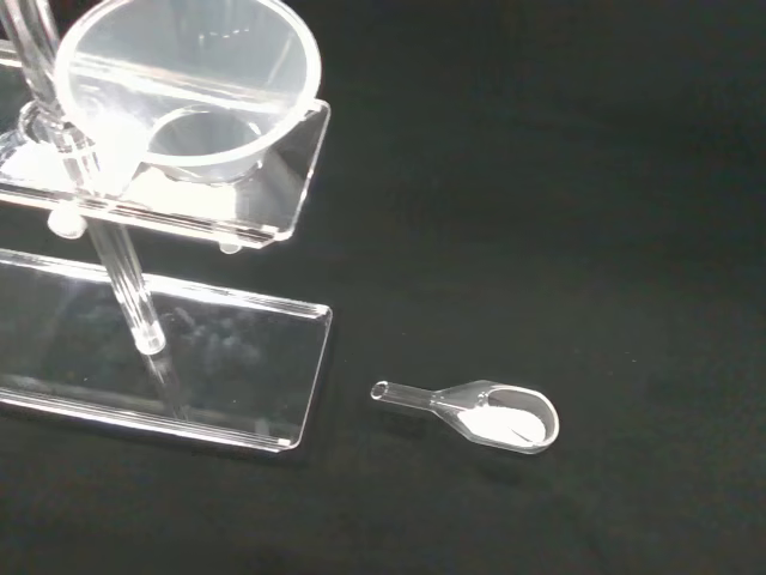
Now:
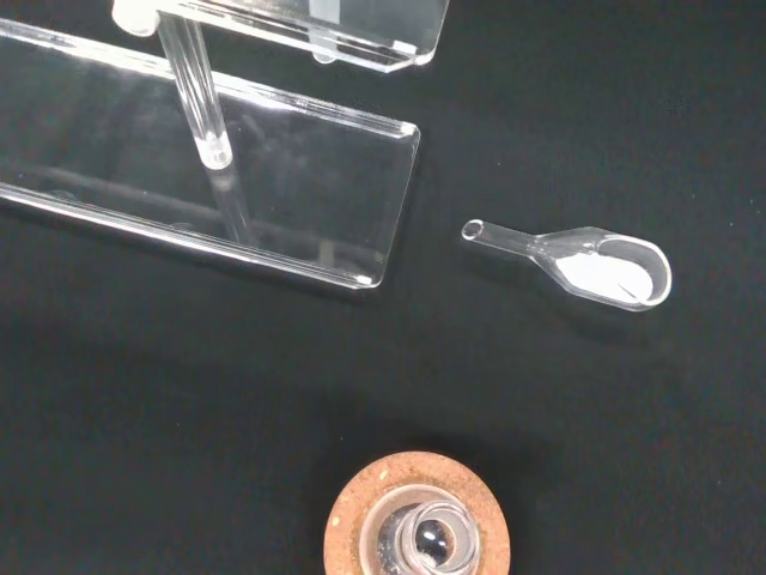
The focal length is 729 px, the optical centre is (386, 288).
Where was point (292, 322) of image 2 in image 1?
[217, 487]
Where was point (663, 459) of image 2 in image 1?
out of view
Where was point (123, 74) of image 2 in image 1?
[73, 282]
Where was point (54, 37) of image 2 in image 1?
[14, 256]
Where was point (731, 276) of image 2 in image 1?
[615, 417]
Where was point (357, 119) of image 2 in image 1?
[276, 304]
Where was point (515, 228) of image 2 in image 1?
[417, 386]
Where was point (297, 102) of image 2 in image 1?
[223, 294]
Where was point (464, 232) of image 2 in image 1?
[373, 393]
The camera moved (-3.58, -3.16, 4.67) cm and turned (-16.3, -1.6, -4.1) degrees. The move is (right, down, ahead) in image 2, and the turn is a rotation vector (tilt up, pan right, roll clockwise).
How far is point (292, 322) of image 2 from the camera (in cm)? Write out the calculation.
Match in image 1: (217, 487)
Lens distortion: small
With the camera's turn undone = (217, 487) rotated by (16.3, 1.6, 4.1) degrees = (238, 263)
Disparity in y = 263 - 322 = -59 px
Pixels from centre = 263 - 288 = -25 px
Depth = (focal length * move down - pixels from centre * move ahead) / disparity = (729 * (-3.16) - (-25) * 4.67) / (-59) = (-2303.64 - (-116.75)) / (-59) = -2186.89 / (-59) = 37.1 cm
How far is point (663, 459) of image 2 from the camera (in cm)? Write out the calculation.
Match in image 1: out of view, so can't triangulate
Depth by eye ≈ 35.3 cm
